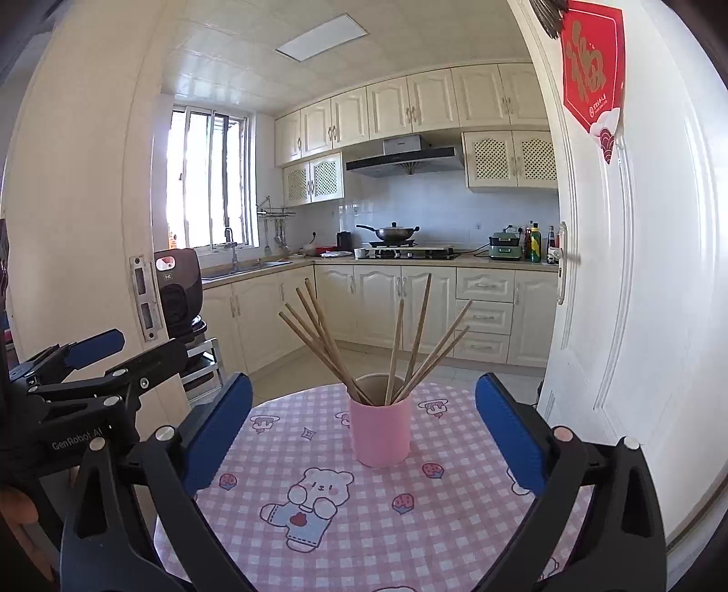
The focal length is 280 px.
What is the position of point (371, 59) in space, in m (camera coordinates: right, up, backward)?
(0.060, 1.724, -1.511)

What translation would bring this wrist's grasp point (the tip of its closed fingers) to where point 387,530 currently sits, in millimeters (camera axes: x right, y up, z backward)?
(24, -212, -92)

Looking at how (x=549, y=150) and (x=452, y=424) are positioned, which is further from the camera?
(x=549, y=150)

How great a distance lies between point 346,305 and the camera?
2.302 meters

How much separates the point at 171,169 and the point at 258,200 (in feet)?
3.036

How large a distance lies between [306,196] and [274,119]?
963 mm

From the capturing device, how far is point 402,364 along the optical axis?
80.42 inches

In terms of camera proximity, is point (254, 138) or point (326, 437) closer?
point (326, 437)

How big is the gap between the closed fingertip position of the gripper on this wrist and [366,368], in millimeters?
1972

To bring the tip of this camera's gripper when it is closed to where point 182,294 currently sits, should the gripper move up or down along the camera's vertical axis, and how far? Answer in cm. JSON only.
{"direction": "up", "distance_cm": 4.1}

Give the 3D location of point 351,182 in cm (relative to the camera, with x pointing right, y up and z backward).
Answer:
(-10.4, 104.0, -242.5)

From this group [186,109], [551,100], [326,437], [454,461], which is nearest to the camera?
[454,461]

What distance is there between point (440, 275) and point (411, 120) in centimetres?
119.4

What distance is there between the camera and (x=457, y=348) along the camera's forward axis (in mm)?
1905

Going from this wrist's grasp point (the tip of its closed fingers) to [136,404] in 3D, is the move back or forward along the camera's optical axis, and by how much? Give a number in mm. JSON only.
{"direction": "back", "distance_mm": 44}

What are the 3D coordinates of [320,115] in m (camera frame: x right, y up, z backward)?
(-0.394, 1.642, -2.161)

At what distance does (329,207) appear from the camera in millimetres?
2790

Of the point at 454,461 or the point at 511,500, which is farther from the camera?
the point at 454,461

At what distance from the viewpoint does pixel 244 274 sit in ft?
5.698

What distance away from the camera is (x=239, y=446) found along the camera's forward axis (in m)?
0.354

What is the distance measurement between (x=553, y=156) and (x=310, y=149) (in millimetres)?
2032

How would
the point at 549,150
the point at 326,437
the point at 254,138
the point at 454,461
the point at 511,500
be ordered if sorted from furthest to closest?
the point at 254,138 > the point at 549,150 > the point at 326,437 > the point at 454,461 > the point at 511,500

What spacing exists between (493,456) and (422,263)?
65.65 inches

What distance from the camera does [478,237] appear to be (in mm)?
2135

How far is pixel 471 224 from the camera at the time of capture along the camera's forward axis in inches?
84.34

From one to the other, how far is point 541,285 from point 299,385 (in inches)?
67.91

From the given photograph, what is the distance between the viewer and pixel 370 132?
1986 millimetres
